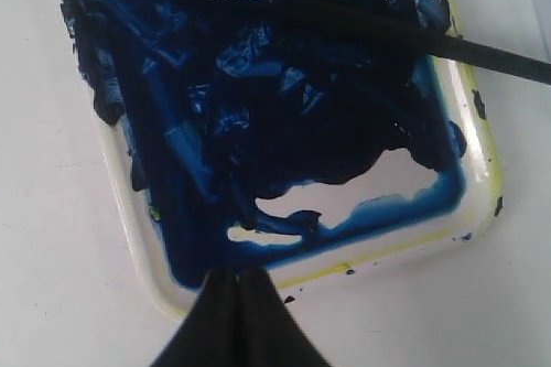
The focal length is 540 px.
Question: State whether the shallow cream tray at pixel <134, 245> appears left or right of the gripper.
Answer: For the shallow cream tray at pixel <134, 245>, it's left.

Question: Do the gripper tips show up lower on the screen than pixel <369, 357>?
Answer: No.

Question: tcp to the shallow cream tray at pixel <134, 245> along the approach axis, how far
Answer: Around 13 cm to go.

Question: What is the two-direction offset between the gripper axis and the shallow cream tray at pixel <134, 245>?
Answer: In the end effector's frame, pointing the fingers straight at the shallow cream tray at pixel <134, 245> calls for a shift of 5 cm left and 6 cm down.

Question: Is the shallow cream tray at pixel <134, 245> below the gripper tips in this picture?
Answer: No.

